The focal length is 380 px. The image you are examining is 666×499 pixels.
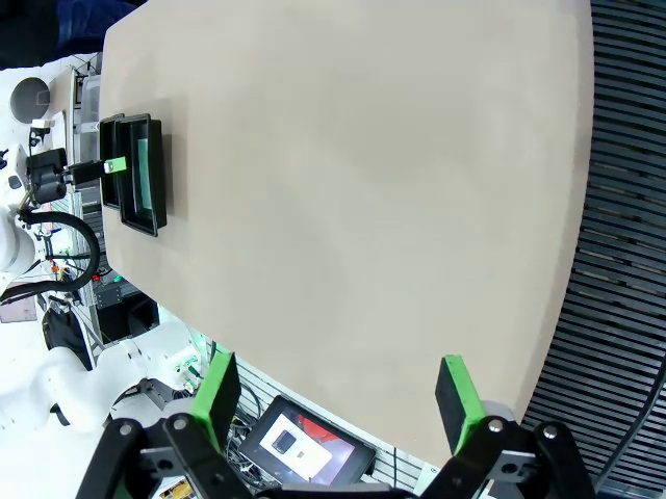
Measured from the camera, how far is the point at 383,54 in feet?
0.991

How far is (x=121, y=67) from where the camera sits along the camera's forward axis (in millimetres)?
610

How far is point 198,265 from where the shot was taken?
0.563 metres

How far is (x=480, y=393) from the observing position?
1.059ft

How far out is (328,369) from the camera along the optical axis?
17.30 inches

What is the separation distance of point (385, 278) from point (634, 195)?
23.7cm

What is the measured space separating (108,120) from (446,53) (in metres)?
0.659

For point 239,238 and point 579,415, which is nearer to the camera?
point 579,415

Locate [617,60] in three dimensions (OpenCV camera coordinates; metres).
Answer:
(0.196, -0.136, 0.173)

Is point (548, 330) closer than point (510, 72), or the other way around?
point (510, 72)

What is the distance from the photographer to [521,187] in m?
0.263

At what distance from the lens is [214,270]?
536mm

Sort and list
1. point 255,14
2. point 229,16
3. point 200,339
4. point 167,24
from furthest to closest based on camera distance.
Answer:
point 200,339 > point 167,24 > point 229,16 > point 255,14

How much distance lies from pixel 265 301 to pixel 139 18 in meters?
0.594

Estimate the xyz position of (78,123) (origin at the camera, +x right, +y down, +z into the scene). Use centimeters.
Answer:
(-117.9, -63.5, 136.6)

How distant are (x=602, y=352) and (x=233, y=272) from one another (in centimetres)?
44.8

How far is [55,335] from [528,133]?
2118 mm

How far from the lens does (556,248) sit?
25.6 cm

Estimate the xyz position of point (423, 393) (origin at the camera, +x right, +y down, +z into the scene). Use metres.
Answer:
(0.095, 0.140, 0.364)

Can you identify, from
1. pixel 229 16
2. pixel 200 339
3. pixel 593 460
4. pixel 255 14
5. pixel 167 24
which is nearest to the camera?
pixel 593 460

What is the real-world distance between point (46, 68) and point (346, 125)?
3.373 meters

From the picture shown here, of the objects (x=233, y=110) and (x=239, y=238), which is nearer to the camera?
(x=233, y=110)

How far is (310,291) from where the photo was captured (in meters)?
0.426
